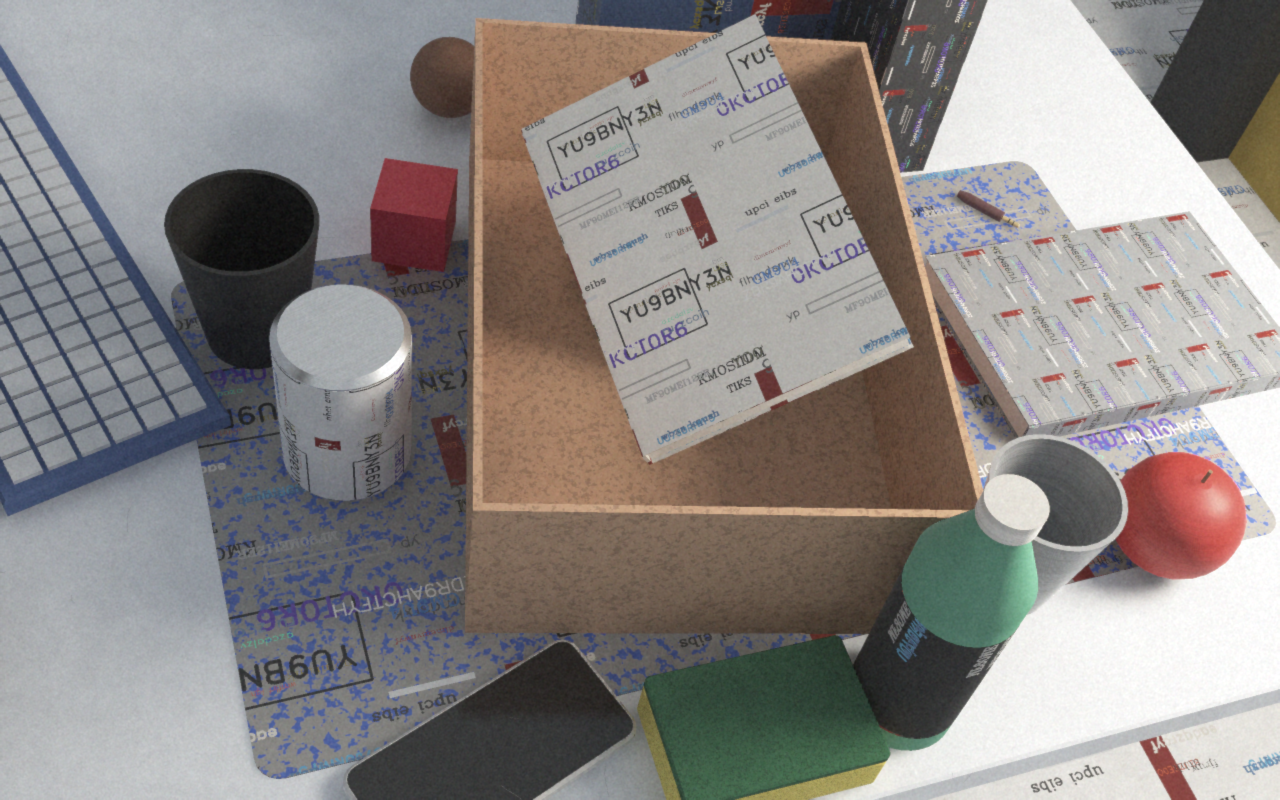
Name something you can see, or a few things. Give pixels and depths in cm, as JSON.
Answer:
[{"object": "plug", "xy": [985, 208], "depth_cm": 103.3}, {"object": "book", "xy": [1106, 324], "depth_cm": 95.6}]

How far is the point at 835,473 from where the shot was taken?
2.852 ft

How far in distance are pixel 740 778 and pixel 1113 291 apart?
0.469 metres

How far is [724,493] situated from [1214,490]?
0.922 ft

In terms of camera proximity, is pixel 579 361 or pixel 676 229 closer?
pixel 676 229

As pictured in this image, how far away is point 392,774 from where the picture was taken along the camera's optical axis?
0.709 meters

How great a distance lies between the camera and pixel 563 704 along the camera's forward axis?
2.444ft

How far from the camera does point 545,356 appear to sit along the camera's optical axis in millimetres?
897

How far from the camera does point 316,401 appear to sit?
0.740 m

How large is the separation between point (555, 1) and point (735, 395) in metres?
0.509

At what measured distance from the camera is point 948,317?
3.165 feet

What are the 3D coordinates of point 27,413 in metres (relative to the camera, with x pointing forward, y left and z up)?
(0.804, 0.347, -0.008)

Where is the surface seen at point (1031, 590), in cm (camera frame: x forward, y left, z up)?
(66.4, -18.3, -8.9)

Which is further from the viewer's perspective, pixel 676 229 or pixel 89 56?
pixel 89 56

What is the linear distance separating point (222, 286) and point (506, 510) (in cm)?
23.2

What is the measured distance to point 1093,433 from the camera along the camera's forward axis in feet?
3.020

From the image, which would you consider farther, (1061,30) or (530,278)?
(1061,30)

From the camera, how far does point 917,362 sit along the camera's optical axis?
818 mm
